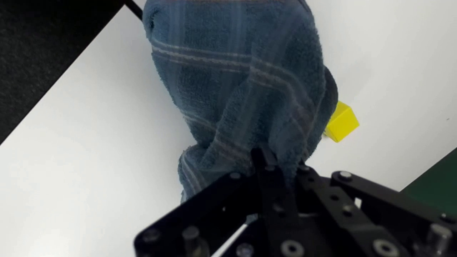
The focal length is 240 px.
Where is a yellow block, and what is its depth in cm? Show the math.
Position in the image: (343, 123)
Edges: (335, 141), (350, 108)
Size in pixels = √((350 − 335)² + (141 − 108)²) = 36 px
Actual size ≈ 6.0 cm
Depth = focal length × actual size / size in pixels = 240 × 6.0 / 36 = 40.0 cm
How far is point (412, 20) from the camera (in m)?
0.402
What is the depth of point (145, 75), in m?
0.331
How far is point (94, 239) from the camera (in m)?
0.440
